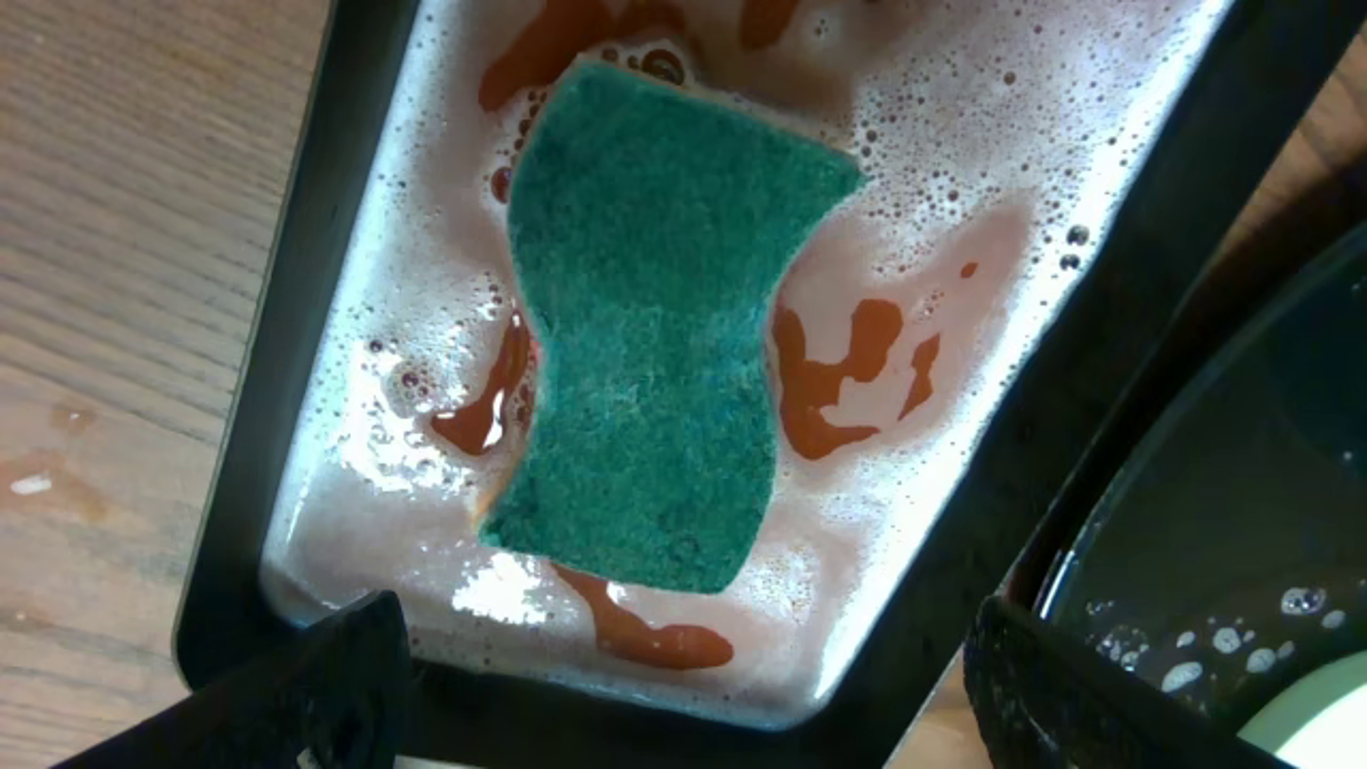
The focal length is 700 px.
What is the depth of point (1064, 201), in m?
0.182
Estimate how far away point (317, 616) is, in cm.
19.1
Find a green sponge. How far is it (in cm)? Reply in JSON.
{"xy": [671, 201], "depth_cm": 14.8}
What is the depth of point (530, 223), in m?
0.149
